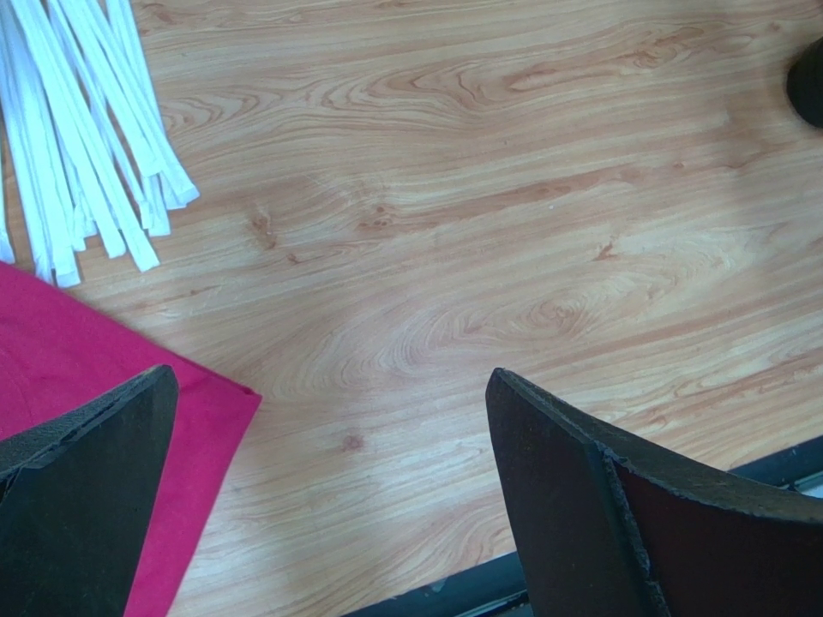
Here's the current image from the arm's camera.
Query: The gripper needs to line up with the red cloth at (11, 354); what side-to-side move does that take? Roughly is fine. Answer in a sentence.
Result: Seen from the wrist camera, the red cloth is offset from the fingertips by 207 millimeters left.
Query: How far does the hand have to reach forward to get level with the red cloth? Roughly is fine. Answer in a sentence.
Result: Only counting the approach direction, the red cloth is forward of the fingertip plane by 124 millimeters.
